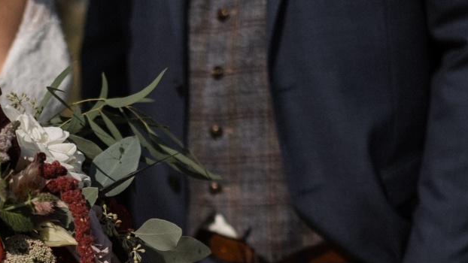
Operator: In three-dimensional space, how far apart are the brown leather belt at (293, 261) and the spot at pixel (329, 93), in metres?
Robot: Approximately 0.20 meters.
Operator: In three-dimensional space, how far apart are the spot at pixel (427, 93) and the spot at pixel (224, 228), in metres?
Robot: Approximately 0.27 meters.
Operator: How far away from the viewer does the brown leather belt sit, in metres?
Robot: It's roughly 1.40 meters from the lens.
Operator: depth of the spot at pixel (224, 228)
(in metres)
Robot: Roughly 1.42 meters.
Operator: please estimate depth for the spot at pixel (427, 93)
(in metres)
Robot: 1.36 meters or so.
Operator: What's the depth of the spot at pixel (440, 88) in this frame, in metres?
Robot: That's 1.33 meters.
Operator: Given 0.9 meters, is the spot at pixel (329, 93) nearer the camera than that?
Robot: No.
